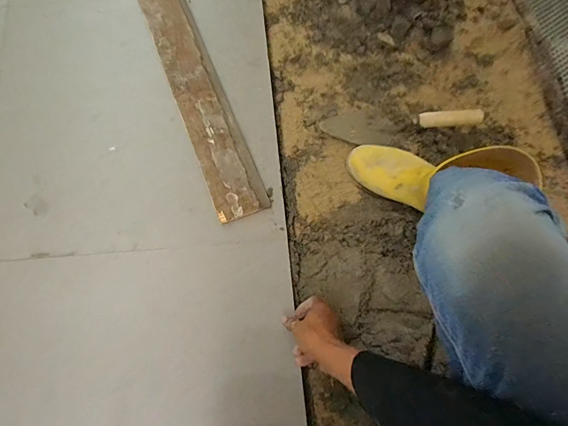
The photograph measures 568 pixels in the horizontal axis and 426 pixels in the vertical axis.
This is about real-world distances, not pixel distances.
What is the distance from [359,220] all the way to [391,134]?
204 mm

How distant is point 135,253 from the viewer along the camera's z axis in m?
0.682

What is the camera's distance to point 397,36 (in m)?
0.854

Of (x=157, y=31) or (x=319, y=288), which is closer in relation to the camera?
(x=319, y=288)

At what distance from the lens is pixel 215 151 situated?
73.0 cm

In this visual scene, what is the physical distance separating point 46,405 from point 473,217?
2.282 ft

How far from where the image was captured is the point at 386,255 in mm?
724

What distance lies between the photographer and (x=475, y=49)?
2.884ft

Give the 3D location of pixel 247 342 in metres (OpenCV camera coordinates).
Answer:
(-0.069, 0.231, 0.681)

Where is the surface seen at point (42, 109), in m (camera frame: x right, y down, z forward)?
(-0.534, -0.229, 0.751)

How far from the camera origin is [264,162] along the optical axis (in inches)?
29.07

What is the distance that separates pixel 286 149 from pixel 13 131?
0.591 m

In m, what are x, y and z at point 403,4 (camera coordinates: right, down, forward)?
(0.268, -0.479, 0.845)

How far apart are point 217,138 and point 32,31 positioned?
52.7 centimetres

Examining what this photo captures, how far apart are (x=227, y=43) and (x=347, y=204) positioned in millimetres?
441

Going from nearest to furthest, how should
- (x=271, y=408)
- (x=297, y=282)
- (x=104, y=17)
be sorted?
(x=271, y=408) → (x=297, y=282) → (x=104, y=17)

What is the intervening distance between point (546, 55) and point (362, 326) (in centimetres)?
73.6

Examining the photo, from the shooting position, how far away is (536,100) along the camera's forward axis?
856 mm

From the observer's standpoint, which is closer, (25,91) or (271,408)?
(271,408)

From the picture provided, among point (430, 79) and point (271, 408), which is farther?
point (430, 79)

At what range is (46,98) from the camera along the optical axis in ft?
2.486

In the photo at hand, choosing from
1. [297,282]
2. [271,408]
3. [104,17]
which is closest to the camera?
[271,408]

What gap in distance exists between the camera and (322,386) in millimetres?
697
